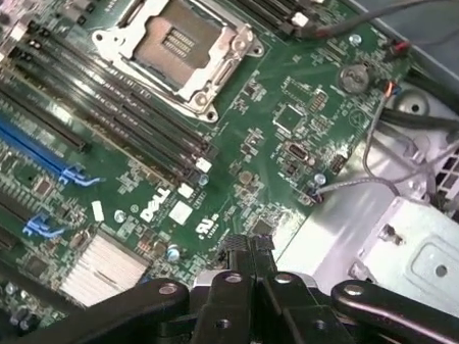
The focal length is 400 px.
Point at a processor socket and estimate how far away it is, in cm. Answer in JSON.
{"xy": [175, 40], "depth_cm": 27.9}
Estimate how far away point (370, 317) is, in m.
0.091
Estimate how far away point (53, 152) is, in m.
0.276
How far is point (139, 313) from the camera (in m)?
0.088
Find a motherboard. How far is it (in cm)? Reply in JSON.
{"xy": [118, 106], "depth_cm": 27.4}
